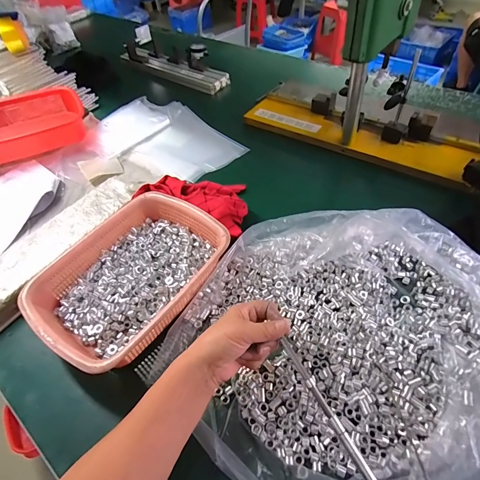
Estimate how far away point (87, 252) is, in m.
0.490
